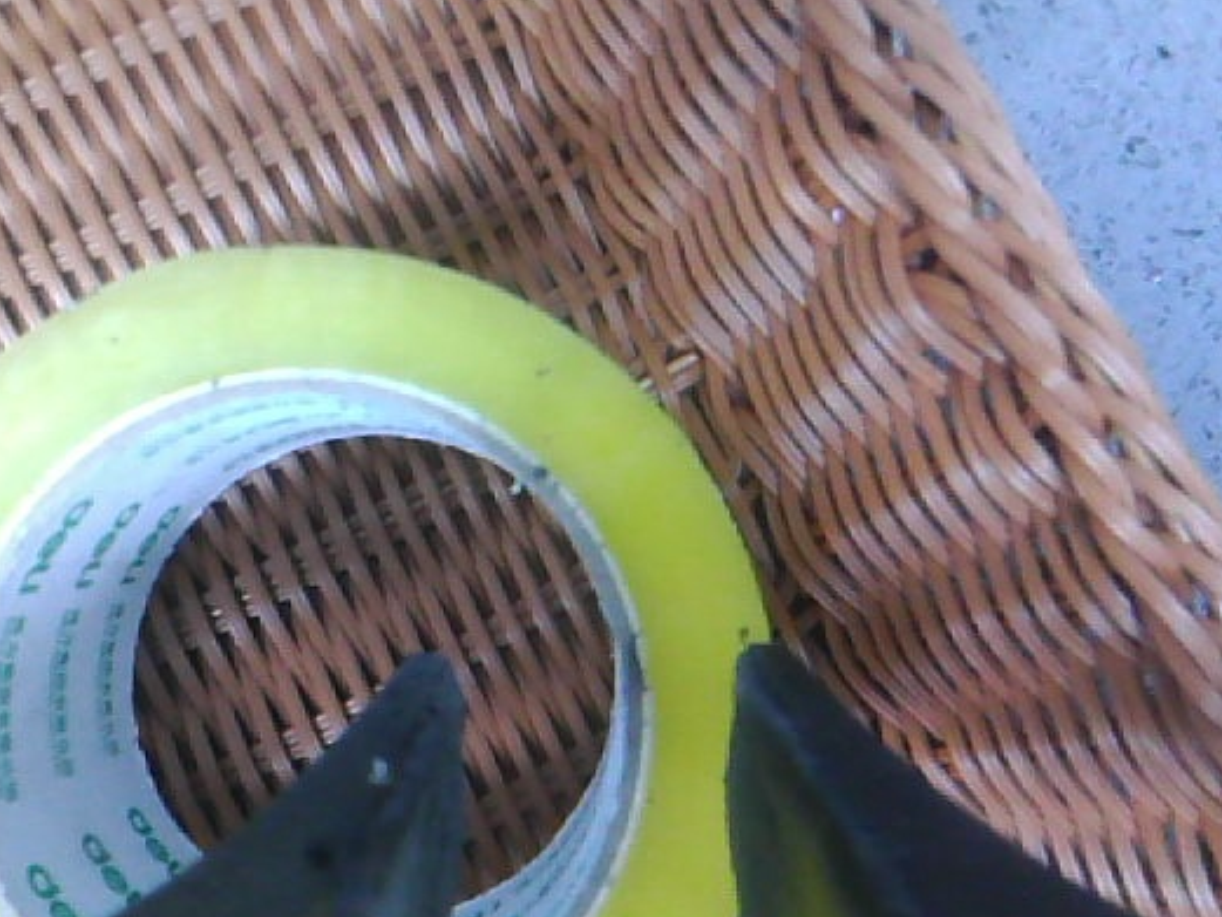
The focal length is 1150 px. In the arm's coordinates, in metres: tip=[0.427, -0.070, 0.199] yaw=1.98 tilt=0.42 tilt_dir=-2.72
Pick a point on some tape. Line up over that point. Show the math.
Tape: pixel (5, 822)
Spot straight below the gripper: (580, 693)
Error right in the image ≈ -0.067 m
Error up in the image ≈ -0.011 m
Image right, in the arm's axes = (cos(yaw), sin(yaw)) = (cos(1.98), sin(1.98)) = (-0.398, 0.917)
Image up, in the arm's axes = (-sin(yaw), cos(yaw)) = (-0.917, -0.398)
Move = error right × image right + error up × image up = -0.067 × (-0.398, 0.917) + (-0.011) × (-0.917, -0.398) = (0.037, -0.057) m
New position = tip + move = (0.427, -0.070) + (0.037, -0.057) = (0.464, -0.127) m
Distance to move = √(0.037² + (-0.057)²) = 0.068 m
Lined up already (within 0.02 m)? 0.068 ≥ 0.02, so no
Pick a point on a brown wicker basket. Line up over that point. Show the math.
Brown wicker basket: pixel (735, 155)
Spot straight below the gripper: (580, 693)
Error right in the image ≈ 0.019 m
Error up in the image ≈ 0.078 m
Image right, in the arm's axes = (cos(yaw), sin(yaw)) = (cos(1.98), sin(1.98)) = (-0.398, 0.917)
Image up, in the arm's axes = (-sin(yaw), cos(yaw)) = (-0.917, -0.398)
Move = error right × image right + error up × image up = 0.019 × (-0.398, 0.917) + 0.078 × (-0.917, -0.398) = (-0.079, -0.014) m
New position = tip + move = (0.427, -0.070) + (-0.079, -0.014) = (0.348, -0.084) m
Distance to move = √((-0.079)² + (-0.014)²) = 0.080 m
Lined up already (within 0.02 m)? 0.080 ≥ 0.02, so no
